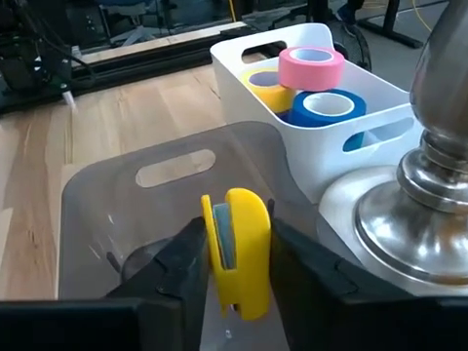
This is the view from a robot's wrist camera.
If a curtain were drawn across the photo starting from the left edge, would the white tray @ (381, 123) be hidden before the centre is? Answer: no
Suppose the arm on whichever side of the frame is closer handles the white tray @ (381, 123). Is that the right-side arm? Answer: yes
